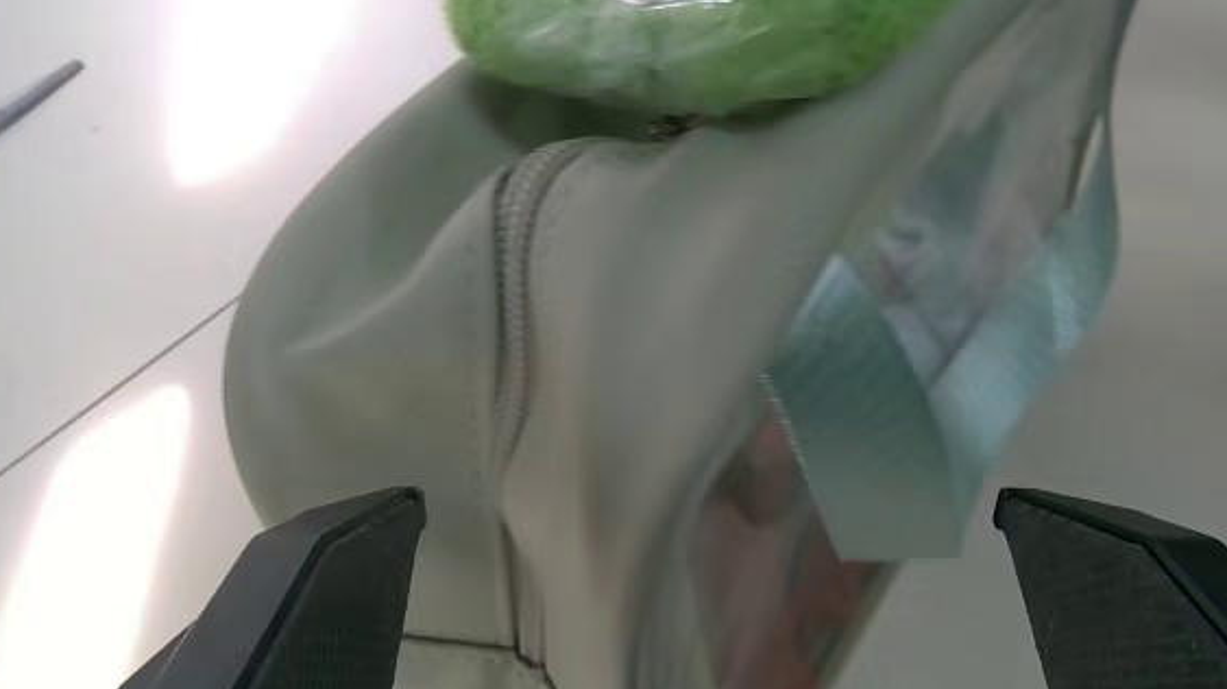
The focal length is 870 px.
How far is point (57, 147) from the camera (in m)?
0.40
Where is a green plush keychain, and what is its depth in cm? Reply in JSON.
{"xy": [681, 22], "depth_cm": 11.0}
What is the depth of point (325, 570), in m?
0.07
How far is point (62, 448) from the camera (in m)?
0.29
